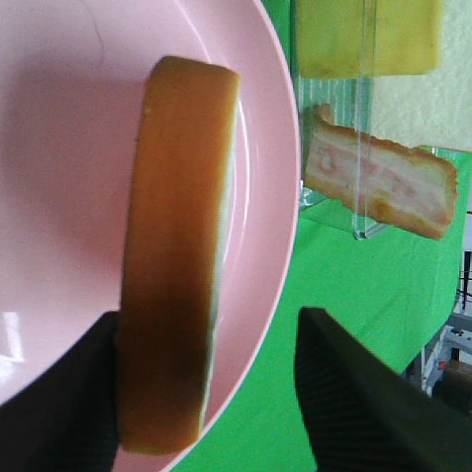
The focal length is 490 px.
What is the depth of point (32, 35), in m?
0.155
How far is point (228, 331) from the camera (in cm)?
24.3
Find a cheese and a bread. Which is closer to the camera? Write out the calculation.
Cheese: at (338, 34), depth ~ 25.7 cm
Bread: at (183, 168), depth ~ 9.2 cm
Depths: 9.2 < 25.7
Closer: bread
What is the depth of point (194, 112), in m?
0.093
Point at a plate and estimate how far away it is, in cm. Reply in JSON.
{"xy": [20, 91], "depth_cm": 15.7}
